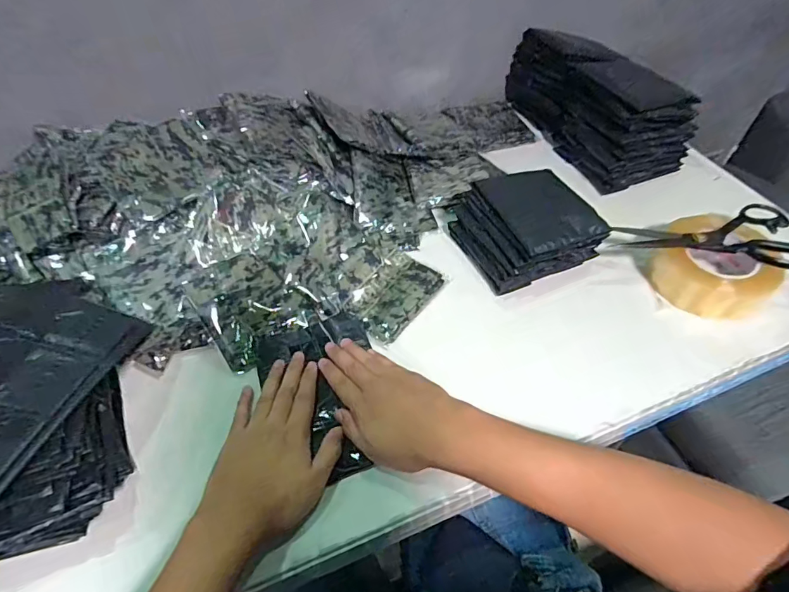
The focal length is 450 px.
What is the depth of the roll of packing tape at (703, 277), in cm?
55.6
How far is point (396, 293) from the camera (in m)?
0.568
